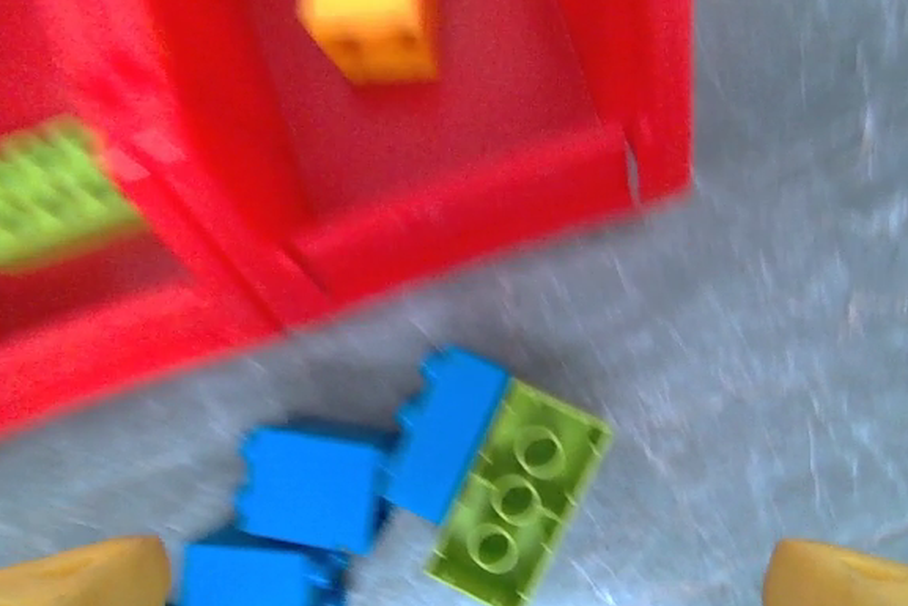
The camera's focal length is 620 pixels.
If a wiper moved leftward across the whole photo, which would it pass later, the lime green brick near (543, 449) or the orange-yellow brick near (369, 13)? the orange-yellow brick
From the camera's perspective, is 'to the left of the blue brick near (260, 595)' a wrong description of where the lime green brick near (543, 449) is? yes
Tapping the blue lego near (446, 422) on its left side as the camera sees it: will that move the blue lego near (446, 422) away from the blue brick near (260, 595)? yes
